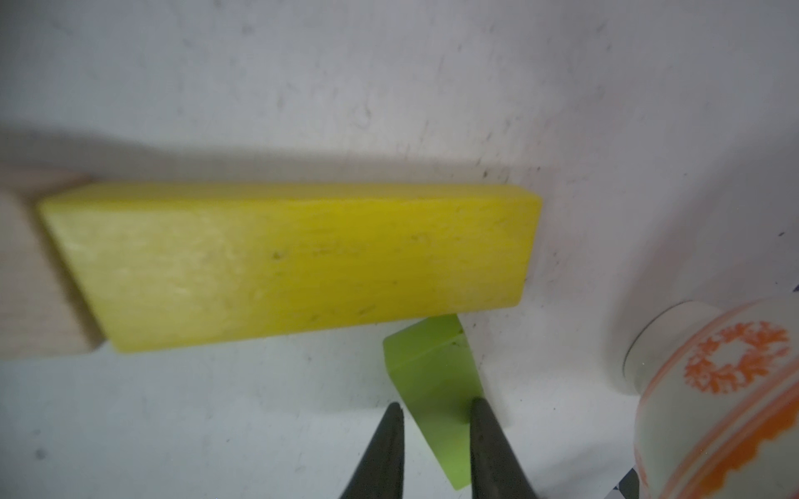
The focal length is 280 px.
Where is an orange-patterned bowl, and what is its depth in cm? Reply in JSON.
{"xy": [712, 389], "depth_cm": 8.5}
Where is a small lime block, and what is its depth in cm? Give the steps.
Position in the image: (427, 358)
Endpoints: (413, 418), (482, 386)
Span in pixels = sqrt((482 - 413)^2 + (418 - 386)^2) = 76 px
Physical span: about 2.3 cm
Distance from the camera = focal length * physical span / span in pixels = 280 * 2.3 / 76 = 8.5 cm
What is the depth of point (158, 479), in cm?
8.4
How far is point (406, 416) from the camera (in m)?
0.104
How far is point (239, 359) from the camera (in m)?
0.076
